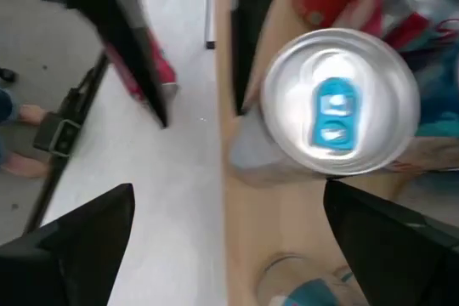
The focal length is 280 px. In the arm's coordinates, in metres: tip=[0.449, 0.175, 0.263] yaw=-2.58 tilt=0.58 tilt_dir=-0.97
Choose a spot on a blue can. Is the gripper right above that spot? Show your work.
Blue can: at (445, 76)
Where the gripper would land: (215, 208)
Offset right in the picture ≈ 0.082 m
Offset up in the picture ≈ 0.045 m
Picture right, in the arm's axes = (cos(yaw), sin(yaw)) = (cos(-2.58), sin(-2.58)) = (-0.846, -0.533)
Picture up, in the arm's axes = (-sin(yaw), cos(yaw)) = (0.533, -0.846)
Move = offset right × picture right + offset up × picture up = 0.082 × (-0.846, -0.533) + 0.045 × (0.533, -0.846) = (-0.045, -0.082) m
New position = tip + move = (0.449, 0.175) + (-0.045, -0.082) = (0.404, 0.093) m
Distance to move = √((-0.045)² + (-0.082)²) = 0.094 m
Lined up (within 0.02 m)? 0.094 ≥ 0.02, so no
